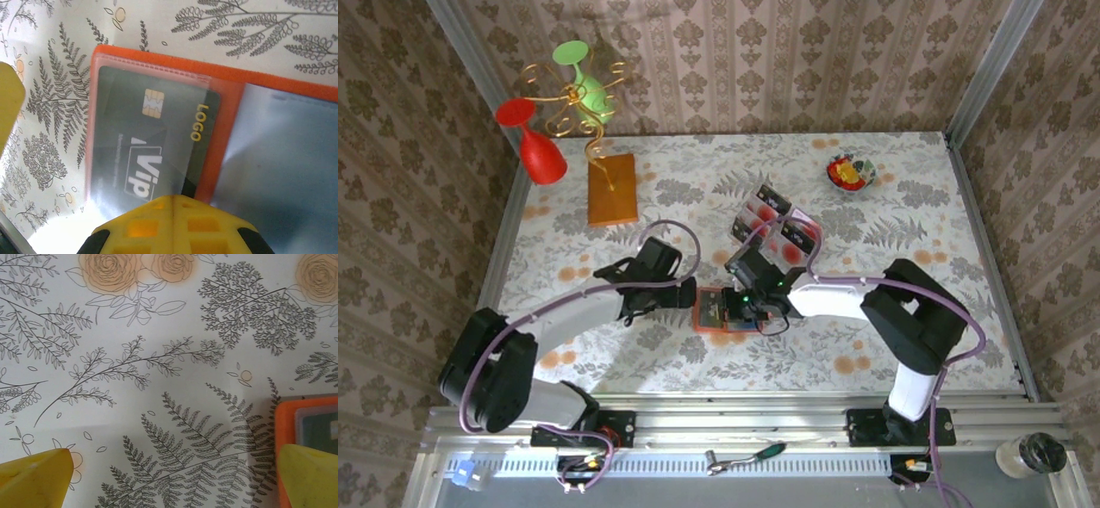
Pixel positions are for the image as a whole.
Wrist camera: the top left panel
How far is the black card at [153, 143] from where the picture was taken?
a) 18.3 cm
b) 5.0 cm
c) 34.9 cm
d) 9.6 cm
d) 9.6 cm
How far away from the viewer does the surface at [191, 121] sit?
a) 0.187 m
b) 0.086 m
b) 0.086 m
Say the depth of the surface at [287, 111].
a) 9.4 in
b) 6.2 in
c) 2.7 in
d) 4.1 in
c) 2.7 in
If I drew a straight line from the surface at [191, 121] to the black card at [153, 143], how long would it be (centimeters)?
2.1 cm
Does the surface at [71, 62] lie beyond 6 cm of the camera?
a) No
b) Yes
b) Yes
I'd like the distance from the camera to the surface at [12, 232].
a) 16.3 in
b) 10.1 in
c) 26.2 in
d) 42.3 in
b) 10.1 in
